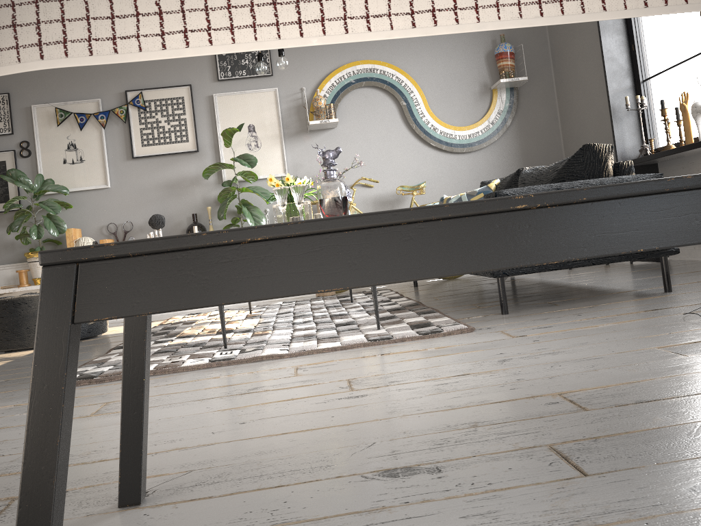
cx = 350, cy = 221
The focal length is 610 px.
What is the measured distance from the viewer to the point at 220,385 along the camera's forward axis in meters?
2.03

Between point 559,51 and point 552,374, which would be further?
point 559,51

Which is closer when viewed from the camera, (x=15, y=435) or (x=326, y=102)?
(x=15, y=435)

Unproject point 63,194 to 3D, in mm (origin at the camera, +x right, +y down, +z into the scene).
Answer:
(-2380, -227, 5019)

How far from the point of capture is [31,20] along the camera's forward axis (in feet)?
1.79

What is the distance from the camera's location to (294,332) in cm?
301

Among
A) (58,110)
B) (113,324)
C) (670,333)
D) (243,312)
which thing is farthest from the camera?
(58,110)

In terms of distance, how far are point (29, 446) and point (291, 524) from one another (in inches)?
16.8

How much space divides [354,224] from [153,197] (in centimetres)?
493

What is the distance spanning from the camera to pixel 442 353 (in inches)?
83.6

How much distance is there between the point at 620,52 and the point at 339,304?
117 inches

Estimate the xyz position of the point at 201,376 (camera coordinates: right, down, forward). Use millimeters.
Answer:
(-546, 567, 2222)

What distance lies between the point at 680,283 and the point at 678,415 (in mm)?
2233

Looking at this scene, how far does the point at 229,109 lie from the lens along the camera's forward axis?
5.43 meters

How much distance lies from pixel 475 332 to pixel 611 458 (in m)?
1.43

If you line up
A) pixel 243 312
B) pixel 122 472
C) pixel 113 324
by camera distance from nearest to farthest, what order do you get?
pixel 122 472 → pixel 243 312 → pixel 113 324

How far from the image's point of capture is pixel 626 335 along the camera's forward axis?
6.69 feet

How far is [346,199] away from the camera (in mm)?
2898

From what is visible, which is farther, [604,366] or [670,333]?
[670,333]

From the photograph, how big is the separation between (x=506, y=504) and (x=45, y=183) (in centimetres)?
501

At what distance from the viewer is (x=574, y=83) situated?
210 inches

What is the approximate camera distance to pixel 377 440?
129cm

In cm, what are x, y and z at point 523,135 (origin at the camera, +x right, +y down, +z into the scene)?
(162, -80, 567)
